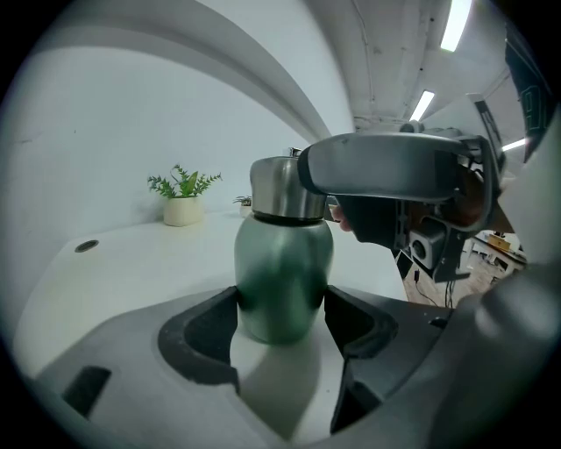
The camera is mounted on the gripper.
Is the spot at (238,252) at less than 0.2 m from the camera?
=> yes
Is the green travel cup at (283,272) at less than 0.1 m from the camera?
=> yes
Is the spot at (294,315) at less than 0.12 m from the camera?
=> yes
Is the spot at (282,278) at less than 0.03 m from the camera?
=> no
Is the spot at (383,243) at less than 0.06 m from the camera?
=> no
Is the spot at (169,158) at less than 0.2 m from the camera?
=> no
